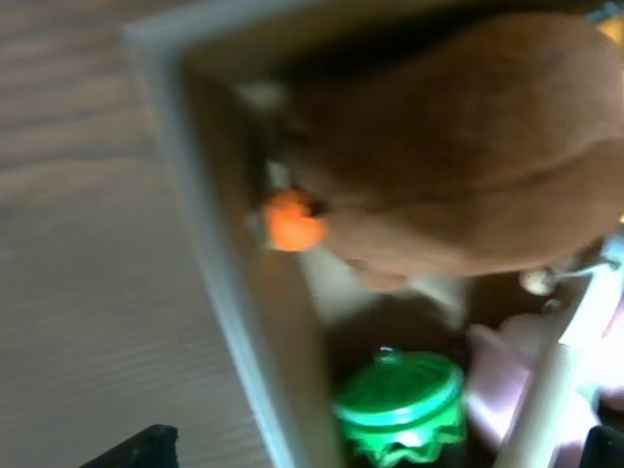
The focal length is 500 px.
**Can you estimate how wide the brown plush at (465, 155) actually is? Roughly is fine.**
Looks like 9cm.

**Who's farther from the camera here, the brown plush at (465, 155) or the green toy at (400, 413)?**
the green toy

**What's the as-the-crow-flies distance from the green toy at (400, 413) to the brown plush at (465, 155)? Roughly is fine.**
Roughly 11cm.

